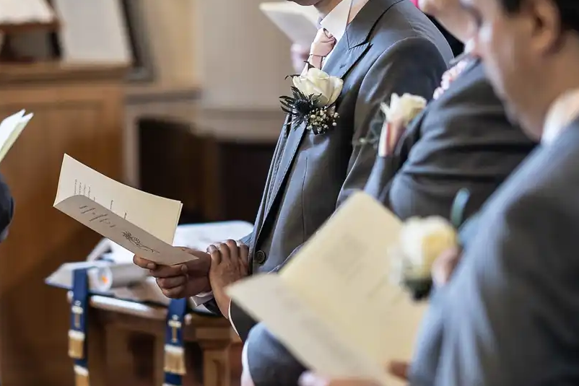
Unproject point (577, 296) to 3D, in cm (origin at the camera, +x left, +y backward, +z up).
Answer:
(-26, -138, -9)

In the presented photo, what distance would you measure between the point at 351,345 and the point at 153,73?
618 cm

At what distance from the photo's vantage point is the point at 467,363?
141 centimetres

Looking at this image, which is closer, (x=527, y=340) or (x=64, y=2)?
(x=527, y=340)

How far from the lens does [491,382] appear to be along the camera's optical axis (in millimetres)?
1385

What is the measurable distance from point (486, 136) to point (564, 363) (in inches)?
20.2

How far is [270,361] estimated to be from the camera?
2.04m

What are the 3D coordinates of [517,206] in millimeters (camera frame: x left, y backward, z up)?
(-206, -1395, -13)

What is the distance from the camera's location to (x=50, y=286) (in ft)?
19.4

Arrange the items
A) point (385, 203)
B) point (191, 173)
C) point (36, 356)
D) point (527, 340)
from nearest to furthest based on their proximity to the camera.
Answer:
point (527, 340)
point (385, 203)
point (36, 356)
point (191, 173)

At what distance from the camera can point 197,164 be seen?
283 inches

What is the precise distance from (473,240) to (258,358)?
0.69 metres

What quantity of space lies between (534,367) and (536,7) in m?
0.34

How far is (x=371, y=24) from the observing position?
2359 mm

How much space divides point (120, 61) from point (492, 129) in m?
5.04

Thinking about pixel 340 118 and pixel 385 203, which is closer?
pixel 385 203

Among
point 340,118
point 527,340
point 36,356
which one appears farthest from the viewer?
point 36,356

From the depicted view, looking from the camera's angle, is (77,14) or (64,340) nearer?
(64,340)

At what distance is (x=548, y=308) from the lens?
4.50ft

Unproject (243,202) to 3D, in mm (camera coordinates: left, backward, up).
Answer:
(222, -7370, -46)

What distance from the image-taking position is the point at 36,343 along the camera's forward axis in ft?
19.9

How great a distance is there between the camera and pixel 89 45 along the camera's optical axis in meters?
7.42

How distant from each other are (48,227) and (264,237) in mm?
3711
